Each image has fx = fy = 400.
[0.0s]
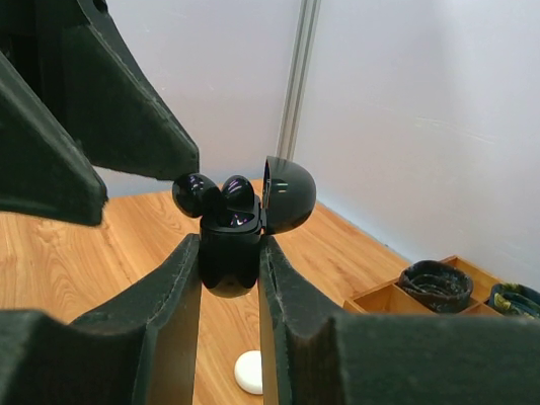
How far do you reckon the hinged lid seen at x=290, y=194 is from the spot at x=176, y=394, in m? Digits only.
0.065
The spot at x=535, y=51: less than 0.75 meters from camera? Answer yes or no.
yes
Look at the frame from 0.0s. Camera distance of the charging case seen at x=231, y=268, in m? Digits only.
0.124
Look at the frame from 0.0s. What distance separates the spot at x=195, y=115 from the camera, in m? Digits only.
0.828
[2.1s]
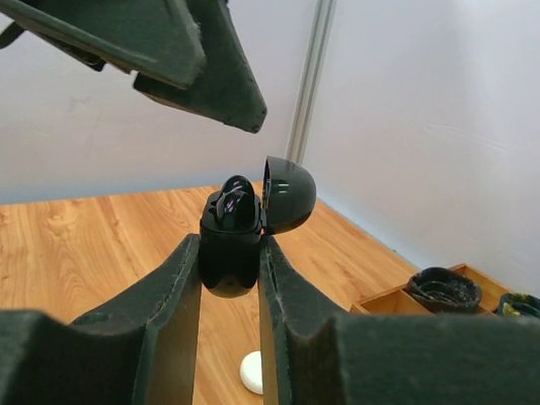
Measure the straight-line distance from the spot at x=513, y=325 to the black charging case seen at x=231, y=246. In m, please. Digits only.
0.094
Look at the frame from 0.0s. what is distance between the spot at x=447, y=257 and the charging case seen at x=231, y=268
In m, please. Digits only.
0.654
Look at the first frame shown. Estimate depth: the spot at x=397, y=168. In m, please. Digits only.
0.749
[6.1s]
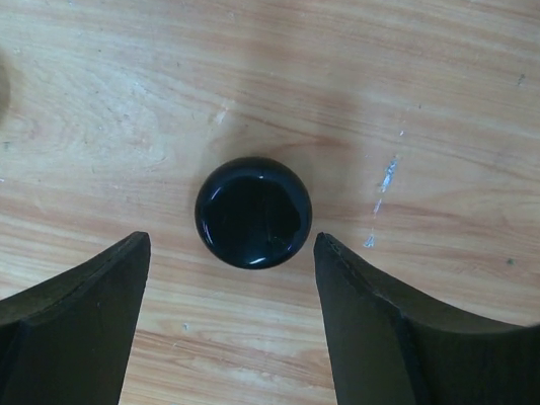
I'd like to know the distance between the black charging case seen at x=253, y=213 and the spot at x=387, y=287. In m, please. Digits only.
0.075
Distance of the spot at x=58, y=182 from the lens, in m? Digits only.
0.176
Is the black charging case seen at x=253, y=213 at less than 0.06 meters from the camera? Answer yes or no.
no
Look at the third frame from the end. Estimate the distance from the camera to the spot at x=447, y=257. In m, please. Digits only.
0.692
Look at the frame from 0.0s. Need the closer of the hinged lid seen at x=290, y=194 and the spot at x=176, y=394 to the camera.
spot at x=176, y=394
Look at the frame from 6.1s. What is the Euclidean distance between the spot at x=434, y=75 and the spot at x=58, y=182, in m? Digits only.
0.168
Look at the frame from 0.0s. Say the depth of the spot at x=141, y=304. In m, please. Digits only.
0.081
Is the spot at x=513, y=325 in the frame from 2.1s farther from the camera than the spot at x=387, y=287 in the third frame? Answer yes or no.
no
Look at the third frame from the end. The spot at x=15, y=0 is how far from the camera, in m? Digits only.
0.141
